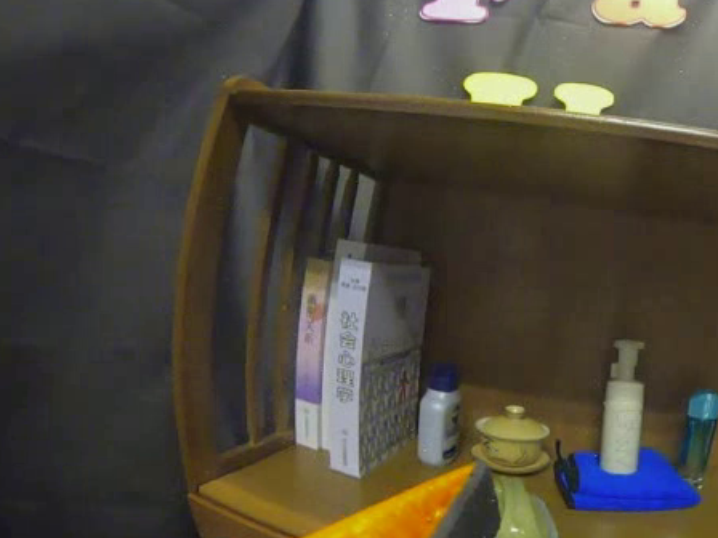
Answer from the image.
The top shelf seen at 603,151 closer than 80 centimetres to the lens? Write 1 for yes and 0 for no. 1
What's the 3D distance the white pump bottle seen at 622,410 to the spot at pixel 289,297? A rough figure will do. Spell it out. thirty-eight centimetres
Estimate the camera's range to the white pump bottle seen at 622,410. A rough figure will do. Spell it out. fifty centimetres
closer to camera: the spot at pixel 289,297 or the spot at pixel 181,263? the spot at pixel 181,263
Next, the distance between the top shelf seen at 603,151 and the spot at pixel 401,44. A rough figure will do. Spell it out. ninety-five centimetres
